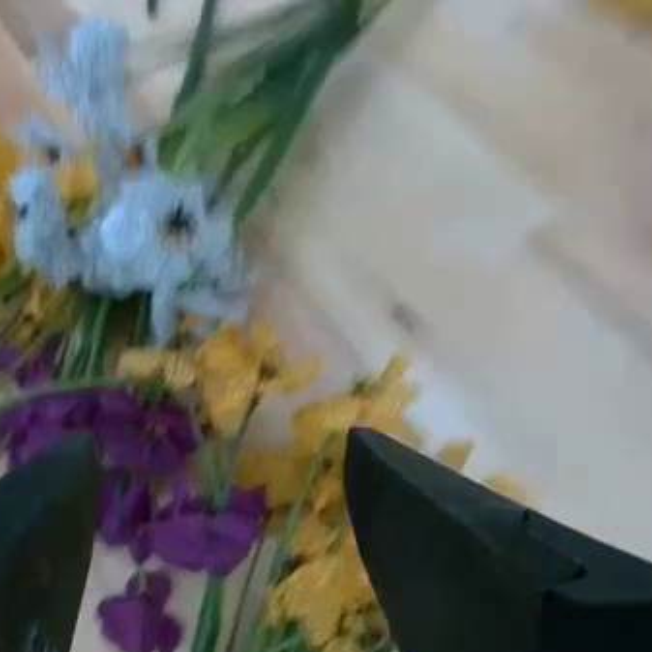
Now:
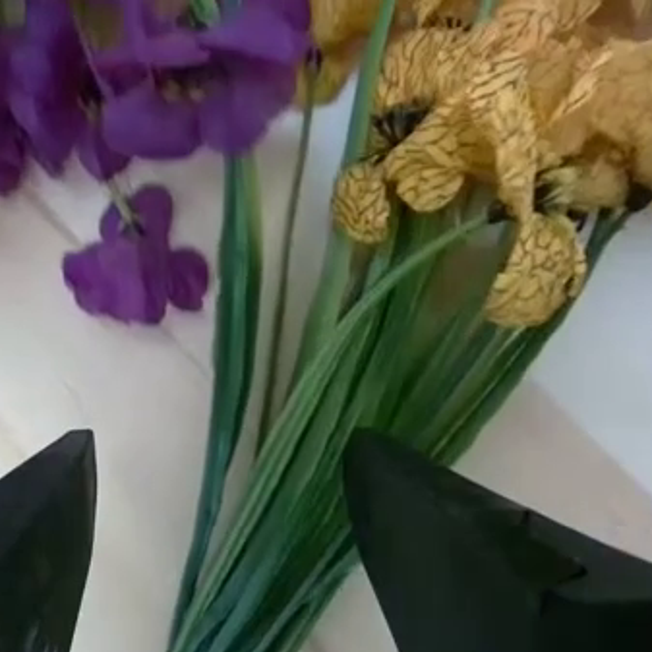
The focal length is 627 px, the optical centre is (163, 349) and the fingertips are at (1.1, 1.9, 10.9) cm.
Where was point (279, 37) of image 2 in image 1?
[241, 531]
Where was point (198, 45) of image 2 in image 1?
[204, 526]
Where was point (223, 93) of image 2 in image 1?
[215, 547]
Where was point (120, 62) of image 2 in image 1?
[162, 517]
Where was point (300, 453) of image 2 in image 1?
out of view
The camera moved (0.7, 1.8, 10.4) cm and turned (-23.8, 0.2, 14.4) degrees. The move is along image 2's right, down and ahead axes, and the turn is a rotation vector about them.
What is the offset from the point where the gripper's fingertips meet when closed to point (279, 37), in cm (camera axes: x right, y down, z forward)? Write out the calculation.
Same point in image 1: (241, 531)
Lens distortion: small
With the camera's turn undone = (241, 531) rotated by (23.8, -0.2, -14.4) degrees = (246, 244)
Disparity in y = 244 − 37 = 207 px
Pixels from centre = 244 − 349 = -105 px
Depth = (focal length × move down − pixels from centre × move ahead) ÷ disparity = (627 × 1.8 − (-105) × 10.4) ÷ 207 = (1128.6 − (-1092)) ÷ 207 = 2220.6 ÷ 207 = 10.7 cm
Right of the camera = (x − centre x) × depth ÷ focal length = (279 − 163) × 10.7 ÷ 627 = 2.0 cm
Down from the camera = (y − centre y) × depth ÷ focal length = (37 − 349) × 10.7 ÷ 627 = -5.3 cm
From the fingertips = (right, down, depth) − fingertips = (2.0, -5.3, 10.7) − (1.1, 1.9, 10.9) = (0.9, -7.2, -0.2) cm
If I closed now, would that point be between the fingertips? no
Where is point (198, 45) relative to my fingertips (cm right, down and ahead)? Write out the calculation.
Same point in image 1: (204, 526)
Lens distortion: small
With the camera's turn undone = (204, 526) rotated by (23.8, -0.2, -14.4) degrees = (210, 248)
Disparity in y = 248 − 45 = 203 px
Pixels from centre = 248 − 349 = -101 px
Depth = (focal length × move down − pixels from centre × move ahead) ÷ disparity = (627 × 1.8 − (-101) × 10.4) ÷ 203 = (1128.6 − (-1050.4)) ÷ 203 = 2179 ÷ 203 = 10.7 cm
Right of the camera = (x − centre x) × depth ÷ focal length = (198 − 163) × 10.7 ÷ 627 = 0.6 cm
Down from the camera = (y − centre y) × depth ÷ focal length = (45 − 349) × 10.7 ÷ 627 = -5.2 cm
From the fingertips = (right, down, depth) − fingertips = (0.6, -5.2, 10.7) − (1.1, 1.9, 10.9) = (-0.5, -7.1, -0.2) cm
If I closed now, would that point be between the fingertips? no
